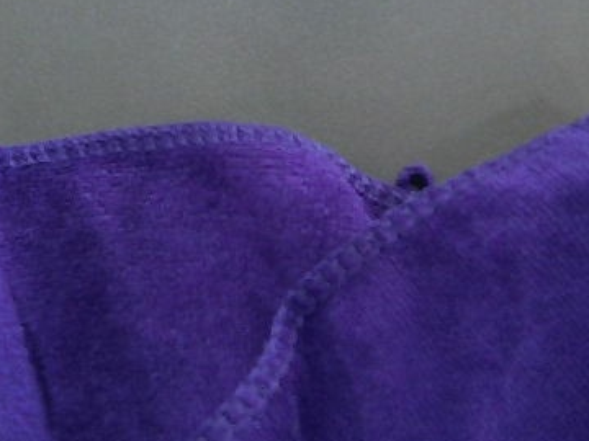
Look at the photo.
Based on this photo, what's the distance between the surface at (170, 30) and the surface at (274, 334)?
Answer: Close to 2.9 inches.
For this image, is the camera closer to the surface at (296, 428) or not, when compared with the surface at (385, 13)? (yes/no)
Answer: yes
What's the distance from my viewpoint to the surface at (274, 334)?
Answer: Looks like 6.0 inches.
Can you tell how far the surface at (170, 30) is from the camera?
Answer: The camera is 6.7 inches from the surface at (170, 30).
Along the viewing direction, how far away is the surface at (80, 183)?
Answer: 6.4 inches from the camera.
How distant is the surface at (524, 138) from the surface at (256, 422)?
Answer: Just about 3.4 inches.
